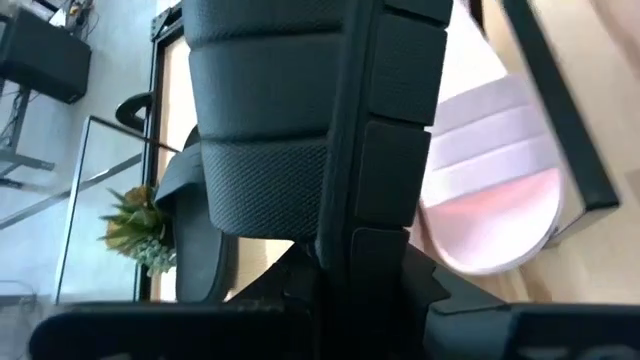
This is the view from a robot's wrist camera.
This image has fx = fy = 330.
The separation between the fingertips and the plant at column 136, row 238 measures 405 millimetres.
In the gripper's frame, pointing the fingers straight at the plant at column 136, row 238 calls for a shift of 254 millimetres to the left and 157 millimetres down.
